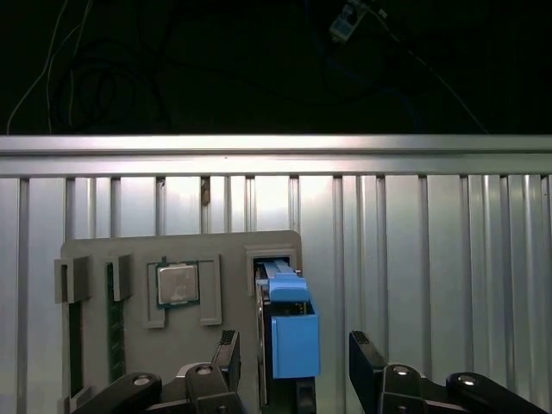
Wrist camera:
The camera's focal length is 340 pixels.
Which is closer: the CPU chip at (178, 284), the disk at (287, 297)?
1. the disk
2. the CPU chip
1. the disk

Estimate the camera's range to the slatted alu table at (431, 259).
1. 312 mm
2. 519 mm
1. 312 mm

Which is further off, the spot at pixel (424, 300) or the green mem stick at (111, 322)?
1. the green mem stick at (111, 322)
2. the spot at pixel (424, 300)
2. the spot at pixel (424, 300)

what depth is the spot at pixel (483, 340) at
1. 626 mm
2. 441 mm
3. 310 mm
3. 310 mm

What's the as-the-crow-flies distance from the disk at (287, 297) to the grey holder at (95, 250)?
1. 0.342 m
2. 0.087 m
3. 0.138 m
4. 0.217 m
4. 0.217 m

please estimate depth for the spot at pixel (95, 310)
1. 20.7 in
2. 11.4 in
2. 11.4 in

